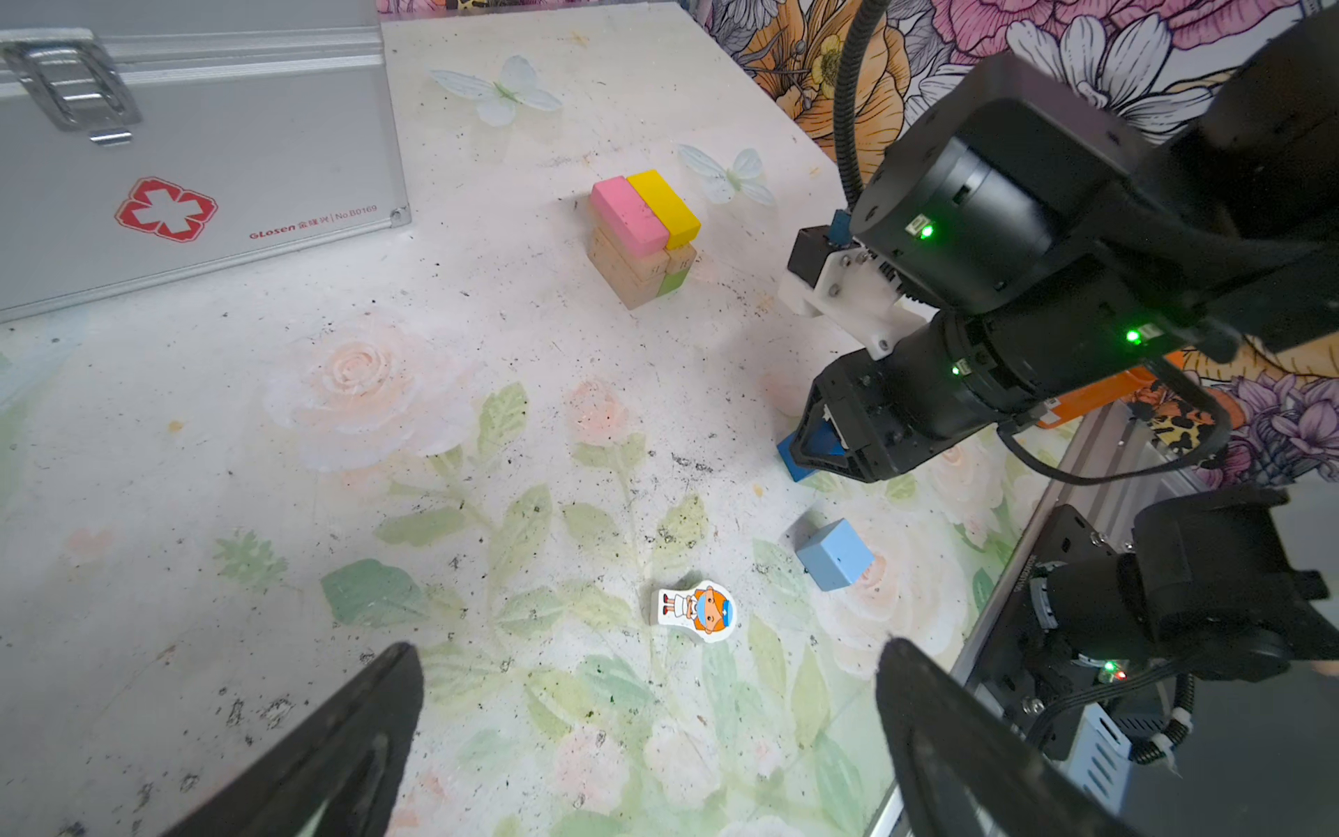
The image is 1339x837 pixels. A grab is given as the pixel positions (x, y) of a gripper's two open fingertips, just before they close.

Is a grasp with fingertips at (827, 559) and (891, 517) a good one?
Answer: No

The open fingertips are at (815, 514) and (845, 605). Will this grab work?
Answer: Yes

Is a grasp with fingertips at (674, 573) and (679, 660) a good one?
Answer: Yes

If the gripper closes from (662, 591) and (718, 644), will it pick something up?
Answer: No

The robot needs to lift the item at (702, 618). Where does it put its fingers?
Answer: [[689, 664], [691, 565]]

